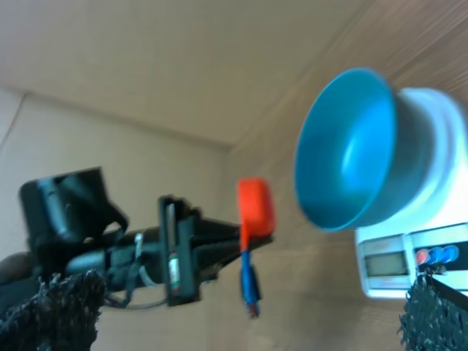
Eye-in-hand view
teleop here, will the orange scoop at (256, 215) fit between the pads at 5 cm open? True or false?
true
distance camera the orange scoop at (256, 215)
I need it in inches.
The range from the camera to the orange scoop at (256, 215) is 11.5 in.
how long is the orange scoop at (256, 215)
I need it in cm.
Measured end to end, the orange scoop at (256, 215) is approximately 5.5 cm.
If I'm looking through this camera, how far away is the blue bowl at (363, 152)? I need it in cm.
The distance between the lens and the blue bowl at (363, 152) is 38.0 cm.
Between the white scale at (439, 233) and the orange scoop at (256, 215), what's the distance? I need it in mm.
The distance from the white scale at (439, 233) to the orange scoop at (256, 215) is 168 mm.
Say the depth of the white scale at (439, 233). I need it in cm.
The white scale at (439, 233) lies at roughly 28.9 cm from the camera.
